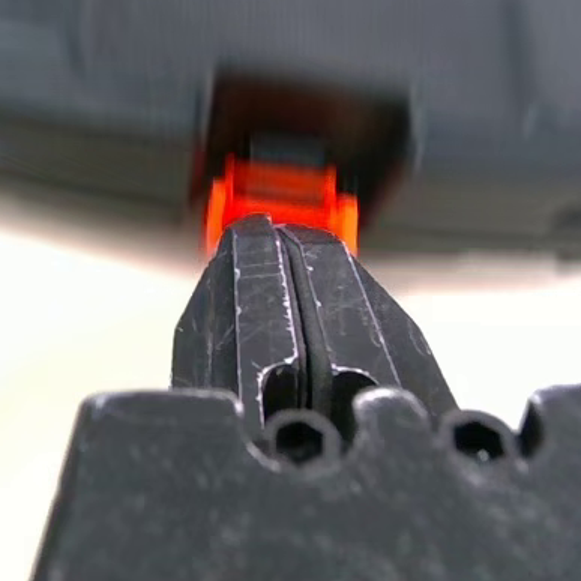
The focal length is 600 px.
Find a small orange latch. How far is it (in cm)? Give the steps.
Position in the image: (302, 197)
Edge pixels: (207, 205), (356, 205)
Size in the image = 356 - 207 = 149 px
Physical size ≈ 2.6 cm
Depth = focal length × physical size / size in the image = 600 × 2.6 / 149 = 10.5 cm
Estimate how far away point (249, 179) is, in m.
0.103
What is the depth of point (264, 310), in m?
0.067
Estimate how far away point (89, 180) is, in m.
0.118
